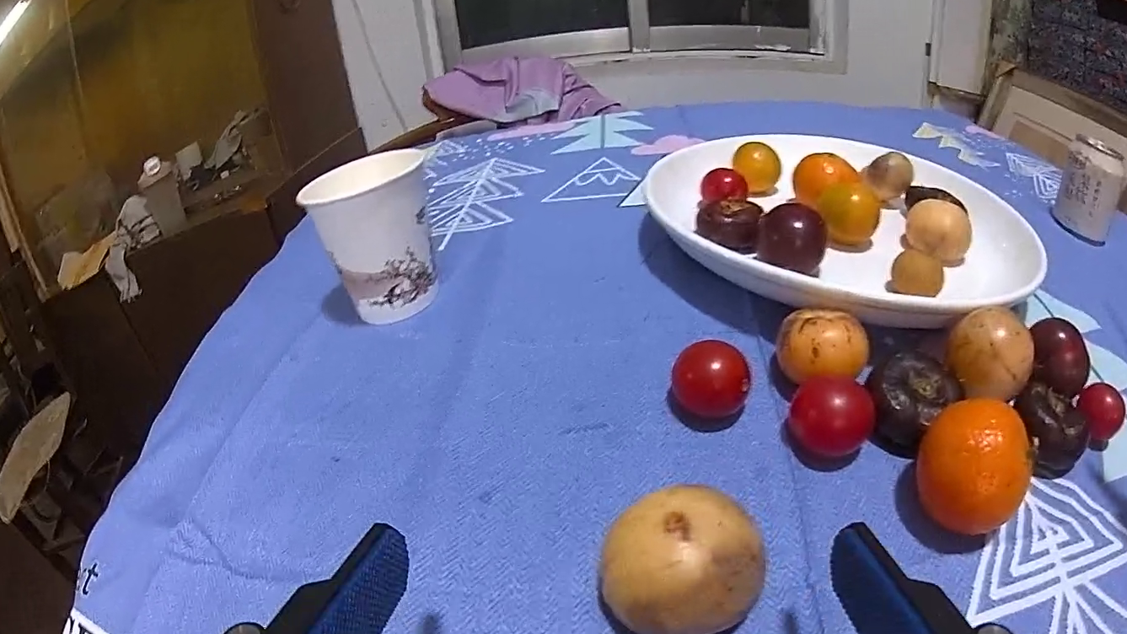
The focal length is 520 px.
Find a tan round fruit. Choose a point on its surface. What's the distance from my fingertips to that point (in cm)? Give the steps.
Where the fingertips would meet: at (616, 520), depth ≈ 13.1 cm
Tan round fruit: at (682, 561), depth ≈ 12.1 cm
Ahead = object depth - fingertip depth = 12.1 - 13.1 = -1.0 cm
Right of the fingertips ≈ 1.6 cm
Down from the fingertips ≈ 0.8 cm
Straight-line distance = sqrt(ahead^2 + right^2 + down^2) = sqrt((-1.0)^2 + 1.6^2 + 0.8^2) = 2.0 cm
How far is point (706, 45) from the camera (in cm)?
124.3
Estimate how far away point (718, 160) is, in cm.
35.8
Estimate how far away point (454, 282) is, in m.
0.298
